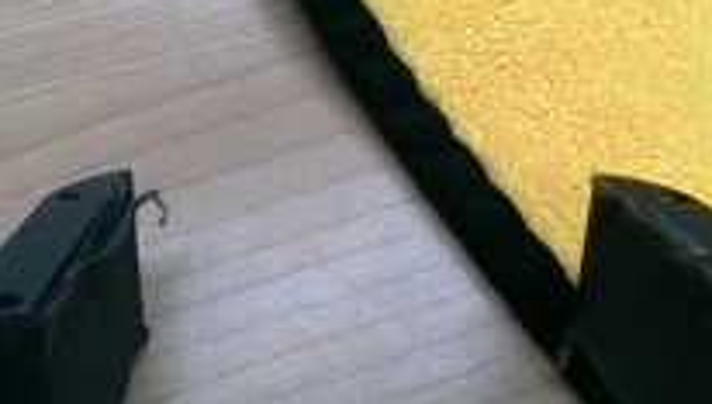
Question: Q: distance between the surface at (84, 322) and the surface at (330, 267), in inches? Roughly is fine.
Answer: About 2 inches.

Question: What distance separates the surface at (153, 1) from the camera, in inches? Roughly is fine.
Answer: About 5 inches.

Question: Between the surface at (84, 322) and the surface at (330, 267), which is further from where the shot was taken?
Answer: The surface at (330, 267).

